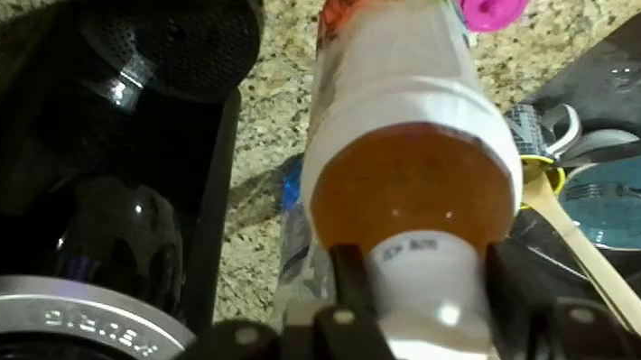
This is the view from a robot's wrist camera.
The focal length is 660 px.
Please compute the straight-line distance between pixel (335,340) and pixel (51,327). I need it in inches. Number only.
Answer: 7.5
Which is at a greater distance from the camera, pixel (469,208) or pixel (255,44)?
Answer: pixel (255,44)
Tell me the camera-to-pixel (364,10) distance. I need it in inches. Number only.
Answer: 10.2
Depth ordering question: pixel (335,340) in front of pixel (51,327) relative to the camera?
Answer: Yes
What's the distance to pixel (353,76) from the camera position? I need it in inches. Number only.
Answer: 8.3
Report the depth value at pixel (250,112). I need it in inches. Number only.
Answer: 22.7
